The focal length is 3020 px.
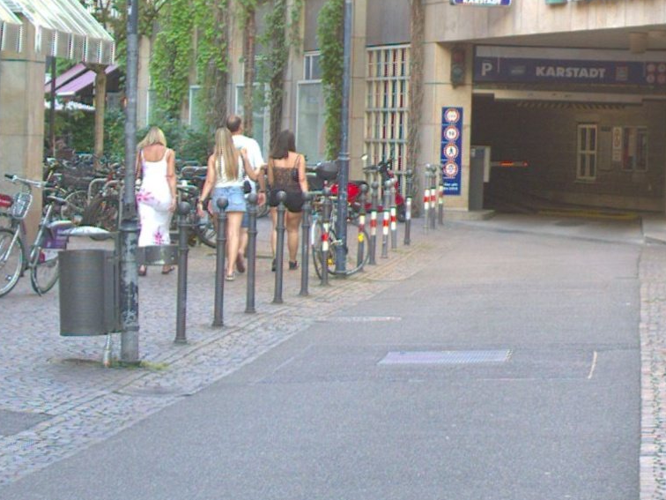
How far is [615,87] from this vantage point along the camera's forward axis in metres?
55.5

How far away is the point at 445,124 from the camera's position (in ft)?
184

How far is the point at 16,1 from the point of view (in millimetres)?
30292

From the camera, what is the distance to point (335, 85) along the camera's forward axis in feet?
212

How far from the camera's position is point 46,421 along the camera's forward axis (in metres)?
16.6

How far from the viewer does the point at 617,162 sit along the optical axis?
203ft

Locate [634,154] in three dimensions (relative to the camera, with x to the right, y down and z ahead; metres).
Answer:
(6.06, -1.89, 60.67)

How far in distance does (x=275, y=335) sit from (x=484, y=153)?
103ft

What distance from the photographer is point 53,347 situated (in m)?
21.9

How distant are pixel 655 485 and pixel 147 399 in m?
5.86

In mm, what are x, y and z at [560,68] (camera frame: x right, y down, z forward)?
(4180, -3316, 55403)

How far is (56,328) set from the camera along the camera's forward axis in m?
23.6

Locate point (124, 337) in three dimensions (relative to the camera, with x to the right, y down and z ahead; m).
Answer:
(-1.43, 0.59, 20.72)

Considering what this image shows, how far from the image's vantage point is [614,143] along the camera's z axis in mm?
61987
